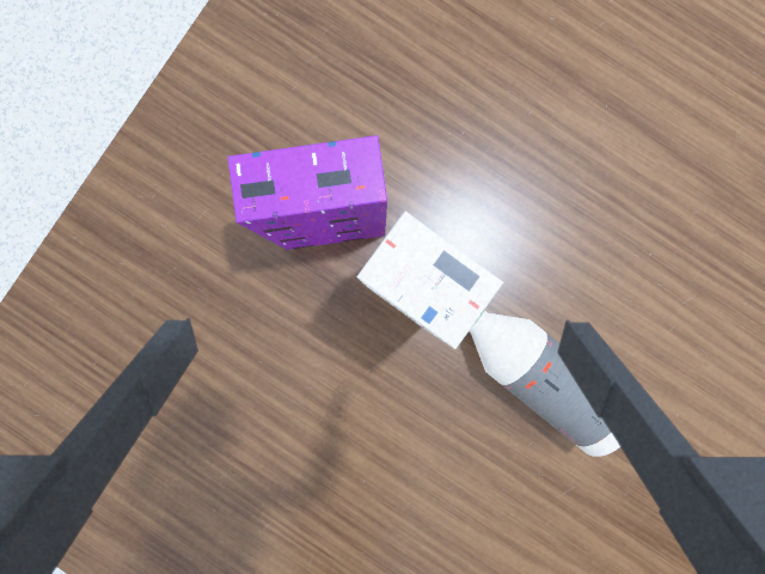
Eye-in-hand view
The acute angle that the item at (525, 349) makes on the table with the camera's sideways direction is 39 deg.
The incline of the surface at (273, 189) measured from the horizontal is 0 deg.
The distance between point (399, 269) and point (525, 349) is 183 mm.
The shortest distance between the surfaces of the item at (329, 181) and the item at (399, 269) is 18 mm.
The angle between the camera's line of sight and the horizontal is 88 deg.
